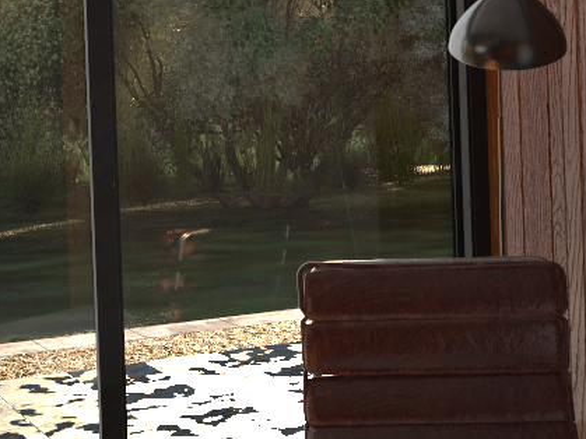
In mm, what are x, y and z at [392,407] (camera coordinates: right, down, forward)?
(212, 399, 2707)

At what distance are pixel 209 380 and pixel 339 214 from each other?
552 mm

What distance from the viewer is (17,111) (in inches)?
112

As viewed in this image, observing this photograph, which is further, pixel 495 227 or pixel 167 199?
pixel 495 227

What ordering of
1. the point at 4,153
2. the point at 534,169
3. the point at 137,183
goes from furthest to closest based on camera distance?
the point at 534,169, the point at 137,183, the point at 4,153

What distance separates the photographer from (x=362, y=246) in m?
3.35

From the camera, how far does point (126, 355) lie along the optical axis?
3.06m

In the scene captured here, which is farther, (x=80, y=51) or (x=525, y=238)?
(x=525, y=238)

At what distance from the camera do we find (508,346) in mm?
2725

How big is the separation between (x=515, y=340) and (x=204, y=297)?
822mm

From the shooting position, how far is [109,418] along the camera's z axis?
118 inches

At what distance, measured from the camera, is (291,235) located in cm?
325

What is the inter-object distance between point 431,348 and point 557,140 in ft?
2.46

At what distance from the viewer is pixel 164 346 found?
10.2 feet

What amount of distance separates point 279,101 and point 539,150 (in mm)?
688

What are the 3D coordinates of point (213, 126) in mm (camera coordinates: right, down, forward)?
(-202, -235, 3122)

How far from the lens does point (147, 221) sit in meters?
3.06

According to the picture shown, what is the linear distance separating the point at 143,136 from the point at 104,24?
297mm

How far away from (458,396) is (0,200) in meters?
1.12

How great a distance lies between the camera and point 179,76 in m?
3.07

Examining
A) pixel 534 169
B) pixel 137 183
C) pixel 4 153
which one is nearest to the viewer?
pixel 4 153

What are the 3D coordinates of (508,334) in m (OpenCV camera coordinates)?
(0.46, 0.25, 2.72)

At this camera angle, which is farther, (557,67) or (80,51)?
(557,67)
